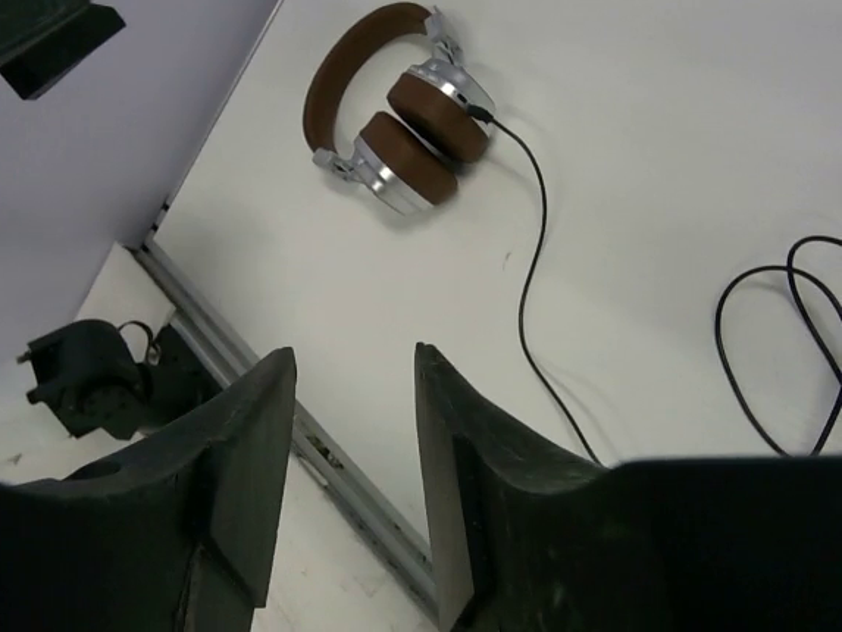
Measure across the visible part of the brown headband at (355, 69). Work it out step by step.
Actual size ~ 14.2 cm
Edge pixels: (304, 135), (407, 3)
Size in pixels = sqrt((407 - 304)**2 + (135 - 3)**2) = 167 px
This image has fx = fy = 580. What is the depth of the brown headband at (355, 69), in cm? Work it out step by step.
Depth = focal length * actual size / size in pixels = 580 * 14.2 / 167 = 49.3 cm
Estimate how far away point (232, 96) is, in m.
0.675
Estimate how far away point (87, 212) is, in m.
0.703
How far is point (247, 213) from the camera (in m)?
0.597
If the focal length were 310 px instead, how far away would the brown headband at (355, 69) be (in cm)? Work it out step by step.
Depth = focal length * actual size / size in pixels = 310 * 14.2 / 167 = 26.4 cm
